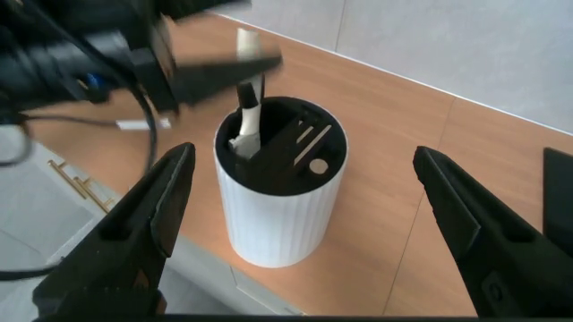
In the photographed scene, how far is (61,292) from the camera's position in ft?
0.221

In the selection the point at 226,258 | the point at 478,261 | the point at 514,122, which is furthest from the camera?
the point at 514,122

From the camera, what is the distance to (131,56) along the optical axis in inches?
8.43

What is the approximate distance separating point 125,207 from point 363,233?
1.450 feet

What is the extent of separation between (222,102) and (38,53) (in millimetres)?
469

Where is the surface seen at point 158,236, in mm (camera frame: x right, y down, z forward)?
(-39, 23, 92)

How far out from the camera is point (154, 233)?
9.0 cm

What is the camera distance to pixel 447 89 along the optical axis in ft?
2.247

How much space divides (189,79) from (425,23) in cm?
57.9

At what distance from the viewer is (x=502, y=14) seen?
0.537m

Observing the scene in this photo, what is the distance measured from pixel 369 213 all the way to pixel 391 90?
1.147 ft

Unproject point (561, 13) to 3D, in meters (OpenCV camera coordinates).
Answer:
(0.474, -0.255, 0.498)

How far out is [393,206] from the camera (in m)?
0.519

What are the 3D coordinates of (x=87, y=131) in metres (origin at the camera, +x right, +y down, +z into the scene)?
(-0.419, -0.067, 0.622)

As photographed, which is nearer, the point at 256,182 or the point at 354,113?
the point at 256,182

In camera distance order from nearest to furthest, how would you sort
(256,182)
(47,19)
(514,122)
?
(47,19) < (256,182) < (514,122)

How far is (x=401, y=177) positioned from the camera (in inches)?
22.15

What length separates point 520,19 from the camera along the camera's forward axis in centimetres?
52.8

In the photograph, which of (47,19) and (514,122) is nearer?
(47,19)

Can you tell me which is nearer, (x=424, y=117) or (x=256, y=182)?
(x=256, y=182)

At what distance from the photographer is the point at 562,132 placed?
2.038ft

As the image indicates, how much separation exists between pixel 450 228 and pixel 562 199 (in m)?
0.627

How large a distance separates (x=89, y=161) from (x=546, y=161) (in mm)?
904
